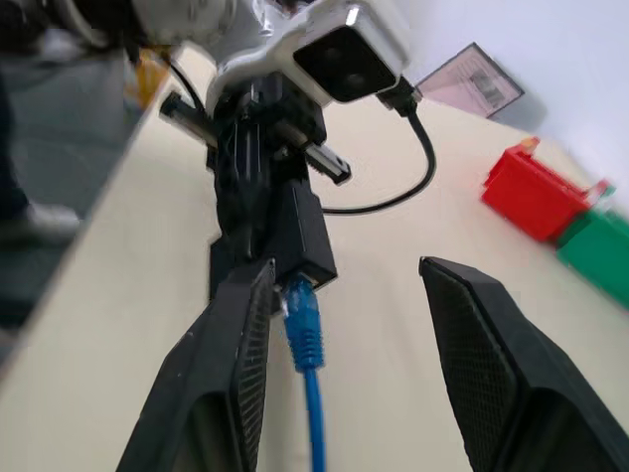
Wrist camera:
Q: How much further from the camera does the surface at (299, 95) appear to be than the surface at (556, 364), in cm? Tell me briefly.
A: The gap is 12.9 centimetres.
Q: Give me the range from the camera to the socket located at (306, 236). In cm, please. Tell me briefly.
A: 15.2 centimetres from the camera.
Q: I'm trying to figure out how much farther back the surface at (560, 209) is than the surface at (132, 187). Any idea, in cm? Tell me briefly.
A: 20.9 centimetres, approximately.
